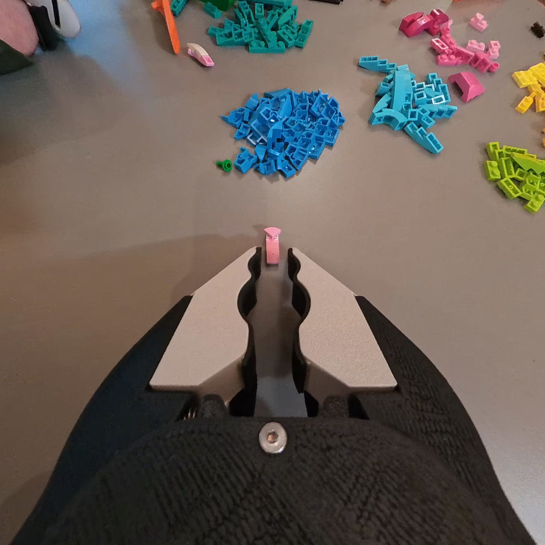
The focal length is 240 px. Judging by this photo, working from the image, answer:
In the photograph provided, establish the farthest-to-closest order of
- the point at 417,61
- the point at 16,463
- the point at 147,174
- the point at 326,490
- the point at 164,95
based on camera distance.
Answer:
the point at 417,61 > the point at 164,95 > the point at 147,174 > the point at 16,463 > the point at 326,490

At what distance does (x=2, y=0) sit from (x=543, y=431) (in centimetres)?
43.9

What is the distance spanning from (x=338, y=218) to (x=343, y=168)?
4.3cm

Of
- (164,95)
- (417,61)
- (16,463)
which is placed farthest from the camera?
(417,61)

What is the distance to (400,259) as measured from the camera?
16.0cm

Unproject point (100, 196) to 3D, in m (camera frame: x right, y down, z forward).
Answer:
(-0.115, -0.051, 0.162)

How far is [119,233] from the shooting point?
0.509ft

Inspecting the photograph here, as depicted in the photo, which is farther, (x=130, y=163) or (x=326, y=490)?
(x=130, y=163)

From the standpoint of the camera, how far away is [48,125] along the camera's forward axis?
0.176 m

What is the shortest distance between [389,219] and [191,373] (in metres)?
0.160

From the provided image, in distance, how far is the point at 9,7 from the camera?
0.170 m

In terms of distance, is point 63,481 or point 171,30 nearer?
point 63,481

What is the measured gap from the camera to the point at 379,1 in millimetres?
240

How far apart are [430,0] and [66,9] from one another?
1.110 feet

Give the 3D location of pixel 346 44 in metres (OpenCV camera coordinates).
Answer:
(0.068, -0.212, 0.220)

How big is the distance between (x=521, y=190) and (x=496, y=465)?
7.24 inches

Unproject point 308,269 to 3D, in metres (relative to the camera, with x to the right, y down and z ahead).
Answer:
(0.017, -0.001, 0.112)

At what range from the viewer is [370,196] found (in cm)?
17.3

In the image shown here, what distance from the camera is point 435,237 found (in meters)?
0.166

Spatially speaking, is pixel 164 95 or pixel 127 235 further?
pixel 164 95

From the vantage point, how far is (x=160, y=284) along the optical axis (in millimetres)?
147

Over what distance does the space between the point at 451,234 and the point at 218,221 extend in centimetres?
16.3

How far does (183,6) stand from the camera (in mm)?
222
